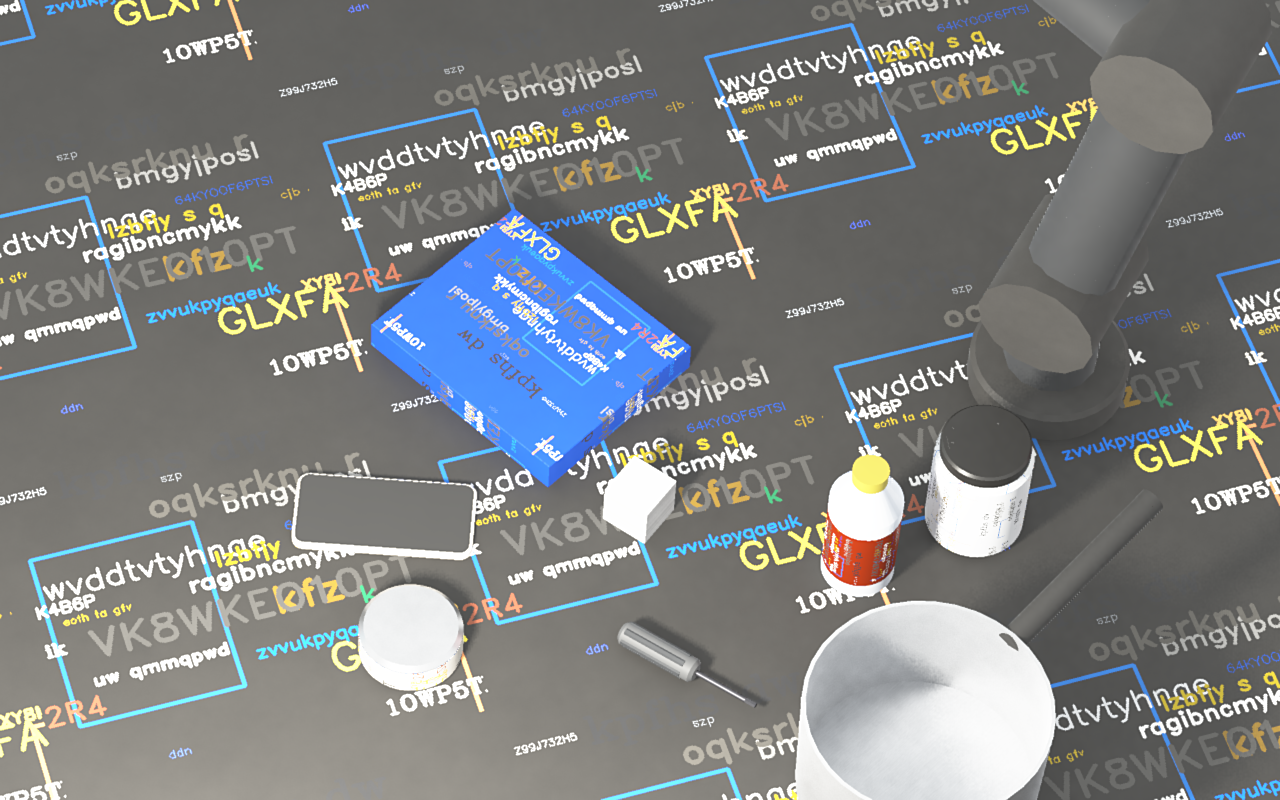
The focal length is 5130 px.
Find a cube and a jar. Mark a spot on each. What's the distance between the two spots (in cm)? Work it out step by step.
Cube: pixel (639, 499), depth ≈ 421.6 cm
Jar: pixel (979, 481), depth ≈ 415.8 cm
Offset across the image ≈ 27.6 cm
Depth offset = 421.6 - 415.8 = 5.8 cm
Total distance = sqrt(offset across the image^2 + depth offset^2) = sqrt(27.6^2 + 5.8^2) = 28.2 cm
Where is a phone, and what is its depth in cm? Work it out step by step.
Position in the image: (384, 516)
Opposite edges: (295, 510), (473, 522)
Size in the image = sqrt((473 - 295)^2 + (522 - 510)^2) = 178 px
Real size ≈ 14.7 cm
Depth = focal length * real size / size in the image = 5130 * 14.7 / 178 = 423.7 cm
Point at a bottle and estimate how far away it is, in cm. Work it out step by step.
Position in the image: (862, 528)
Opposite edges: (826, 520), (899, 530)
Size in the image = sqrt((899 - 826)^2 + (530 - 520)^2) = 74 px
Real size ≈ 6.0 cm
Depth = focal length * real size / size in the image = 5130 * 6.0 / 74 = 415.9 cm
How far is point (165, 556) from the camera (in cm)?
421.4
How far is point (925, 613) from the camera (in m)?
4.093
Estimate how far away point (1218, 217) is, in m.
4.463
